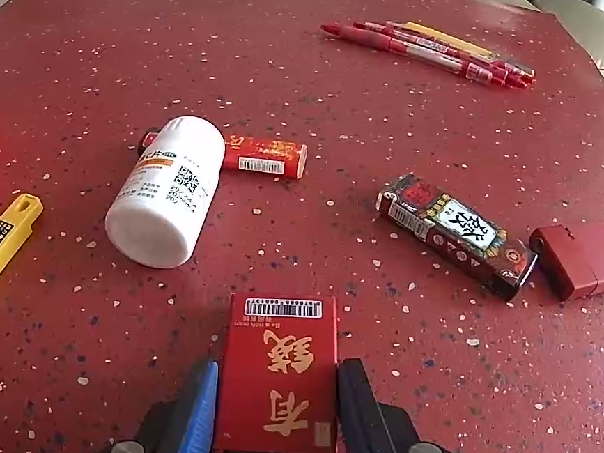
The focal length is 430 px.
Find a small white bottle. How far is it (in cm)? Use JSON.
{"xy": [155, 218], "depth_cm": 13.4}
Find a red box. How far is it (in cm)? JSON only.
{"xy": [275, 413], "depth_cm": 11.0}
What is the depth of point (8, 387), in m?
0.12
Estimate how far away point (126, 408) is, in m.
0.12
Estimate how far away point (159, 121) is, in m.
0.22
